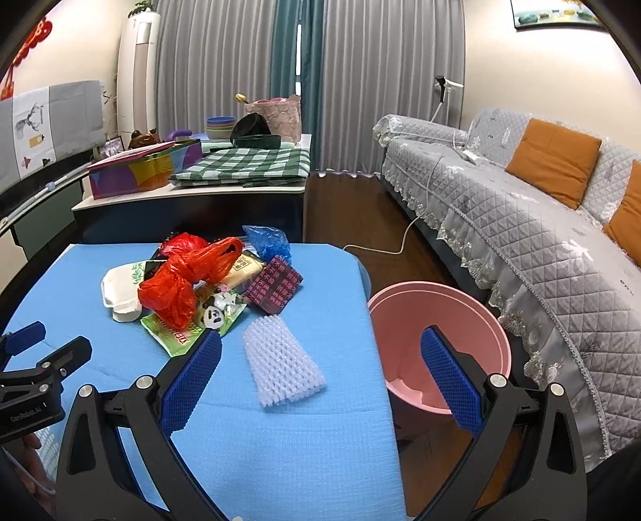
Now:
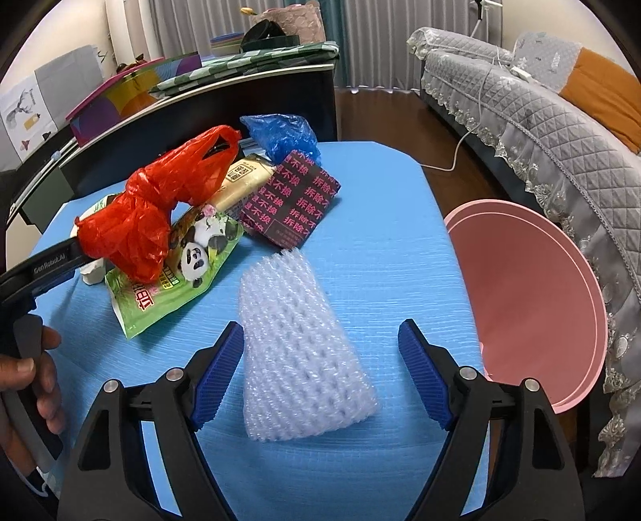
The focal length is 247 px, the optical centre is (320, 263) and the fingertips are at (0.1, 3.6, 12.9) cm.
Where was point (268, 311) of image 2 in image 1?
[262, 349]
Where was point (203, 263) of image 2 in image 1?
[221, 320]
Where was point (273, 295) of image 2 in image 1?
[264, 340]
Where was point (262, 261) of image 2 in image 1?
[257, 321]
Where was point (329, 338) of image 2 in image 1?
[298, 362]
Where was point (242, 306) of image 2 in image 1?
[248, 343]
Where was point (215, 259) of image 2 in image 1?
[229, 318]
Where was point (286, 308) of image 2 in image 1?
[272, 348]
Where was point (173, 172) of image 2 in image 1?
[203, 263]
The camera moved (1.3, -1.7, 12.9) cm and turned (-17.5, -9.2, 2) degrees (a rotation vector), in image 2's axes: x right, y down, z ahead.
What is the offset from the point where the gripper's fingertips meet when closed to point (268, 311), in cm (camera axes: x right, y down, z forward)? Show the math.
In image 1: (262, 349)
Lens distortion: too large to triangulate
Depth ≈ 13.0 cm
Right of the camera = (x - centre x) × depth / focal length = (268 - 320) × 13.0 / 247 = -2.7 cm
Down from the camera = (y - centre y) × depth / focal length = (311 - 263) × 13.0 / 247 = 2.5 cm
Offset = (right, down, depth) - fingertips = (-2.7, 2.5, 13.0) - (0.1, 3.6, 12.9) = (-2.8, -1.1, 0.1) cm
If I closed now, would that point be between the fingertips? maybe
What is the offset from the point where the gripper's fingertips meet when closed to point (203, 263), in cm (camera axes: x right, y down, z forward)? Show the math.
In image 1: (221, 320)
Lens distortion: small
Without the rotation = (221, 320) rotated by (17.5, 9.2, -2) degrees = (267, 245)
Shift in x = 267 - 203 = 64 px
Pixels from centre = 267 - 320 = -53 px
Depth = (focal length × move right - pixels from centre × move ahead) / shift = (247 × 1.3 - (-53) × 12.9) / 64 = (321.1 - (-683.7)) / 64 = 1004.8 / 64 = 15.7 cm
Right of the camera ≈ -8.1 cm
Down from the camera ≈ 0.0 cm
Offset = (right, down, depth) - fingertips = (-8.1, 0.0, 15.7) - (0.1, 3.6, 12.9) = (-8.2, -3.6, 2.8) cm
If I closed now, would that point be between the fingertips? no
